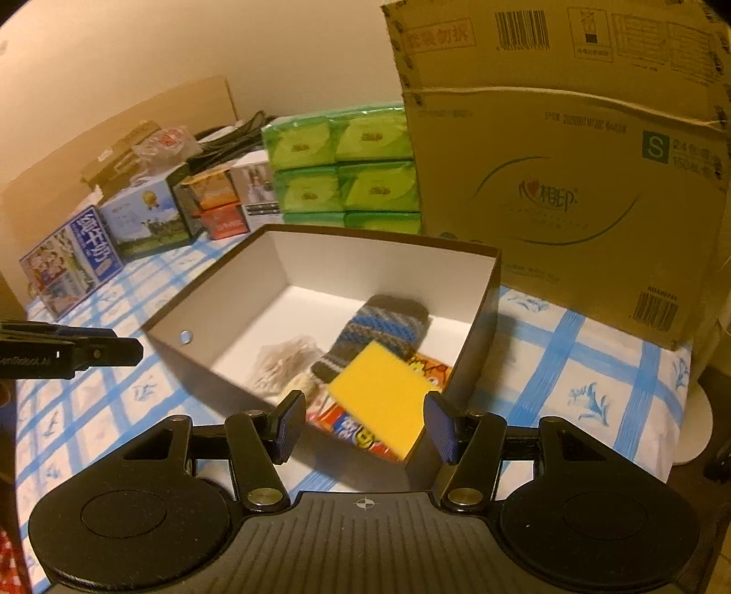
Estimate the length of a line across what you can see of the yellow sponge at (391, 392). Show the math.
Real size ≈ 6.8 cm
Opposite edges: (363, 424), (412, 369)
Apparent size = √((412 − 363)² + (424 − 369)²) = 74 px
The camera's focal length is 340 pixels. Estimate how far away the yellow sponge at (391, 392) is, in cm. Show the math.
Depth = focal length × real size ÷ apparent size = 340 × 6.8 ÷ 74 = 31.2 cm
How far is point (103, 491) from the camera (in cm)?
4.6
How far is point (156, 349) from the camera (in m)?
0.35
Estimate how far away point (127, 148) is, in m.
1.08
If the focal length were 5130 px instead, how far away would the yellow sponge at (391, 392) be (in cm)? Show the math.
Depth = focal length × real size ÷ apparent size = 5130 × 6.8 ÷ 74 = 471.4 cm
